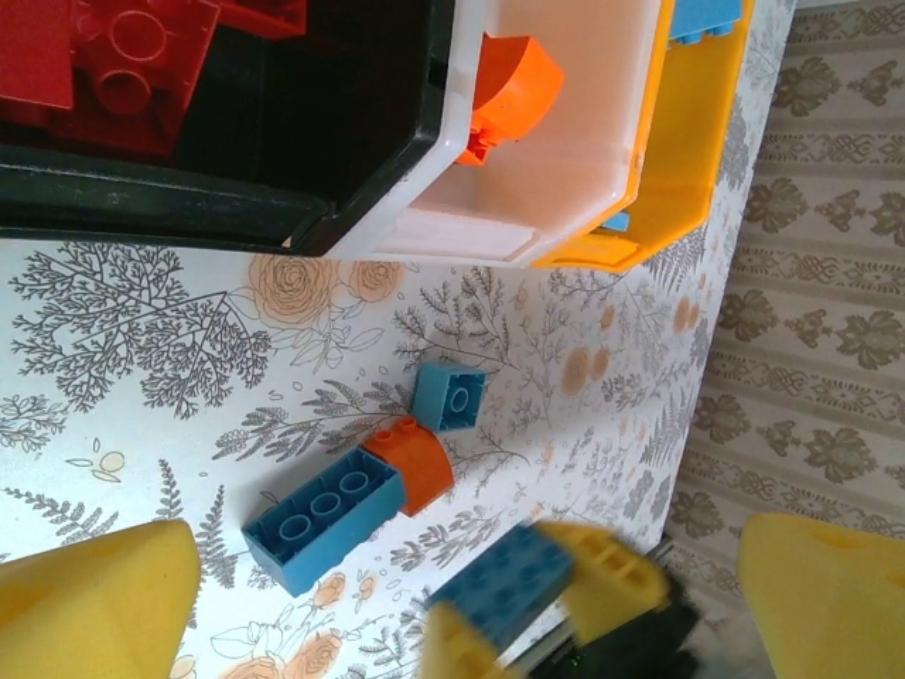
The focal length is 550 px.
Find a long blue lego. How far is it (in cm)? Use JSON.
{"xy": [303, 536], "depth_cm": 22.3}
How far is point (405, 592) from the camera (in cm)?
32.5
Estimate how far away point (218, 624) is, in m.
0.23
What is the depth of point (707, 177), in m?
0.32
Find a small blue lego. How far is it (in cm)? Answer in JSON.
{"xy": [450, 388], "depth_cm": 28.2}
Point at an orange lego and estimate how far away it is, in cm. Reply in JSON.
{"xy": [406, 446], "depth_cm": 26.8}
